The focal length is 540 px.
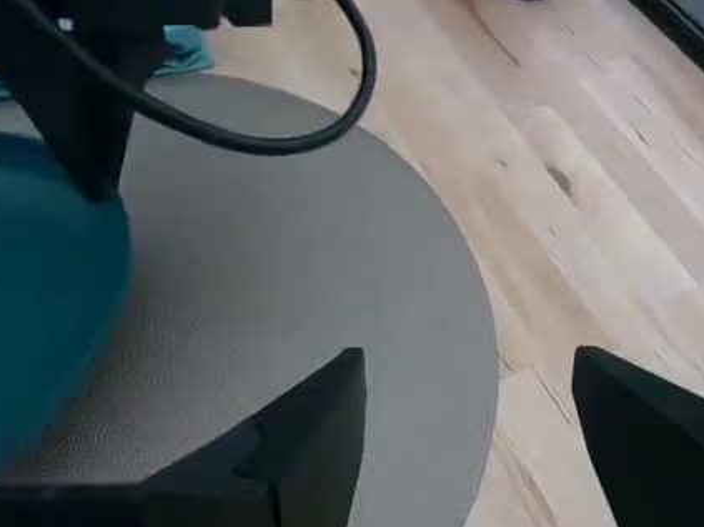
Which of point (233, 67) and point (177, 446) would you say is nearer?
point (177, 446)

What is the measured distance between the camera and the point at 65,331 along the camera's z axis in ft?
0.87

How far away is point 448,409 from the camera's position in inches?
10.91

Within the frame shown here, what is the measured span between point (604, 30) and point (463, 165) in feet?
0.82

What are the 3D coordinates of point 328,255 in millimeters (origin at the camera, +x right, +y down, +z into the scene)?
(-12, -5, 323)

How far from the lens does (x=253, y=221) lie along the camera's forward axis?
1.087 ft

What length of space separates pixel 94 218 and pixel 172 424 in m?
0.11

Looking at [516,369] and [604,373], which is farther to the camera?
[516,369]

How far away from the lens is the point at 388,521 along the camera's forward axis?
246 mm

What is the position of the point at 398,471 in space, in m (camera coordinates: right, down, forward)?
(0.023, 0.101, 0.258)

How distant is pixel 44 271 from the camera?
0.28m

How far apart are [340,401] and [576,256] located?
299 mm

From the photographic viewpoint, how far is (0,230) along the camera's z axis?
28.5cm

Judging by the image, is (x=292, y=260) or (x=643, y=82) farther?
(x=643, y=82)

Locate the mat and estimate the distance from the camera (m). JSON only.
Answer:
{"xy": [298, 288], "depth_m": 0.310}

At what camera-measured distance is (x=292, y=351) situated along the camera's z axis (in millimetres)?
289

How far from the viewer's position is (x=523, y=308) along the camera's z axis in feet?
1.03

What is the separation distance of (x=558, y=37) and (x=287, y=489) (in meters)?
0.51
